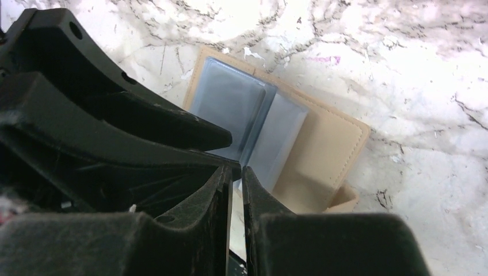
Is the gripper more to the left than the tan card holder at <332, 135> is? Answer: yes
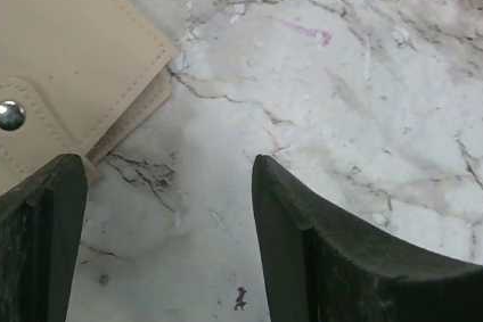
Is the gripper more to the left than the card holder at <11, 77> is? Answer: no
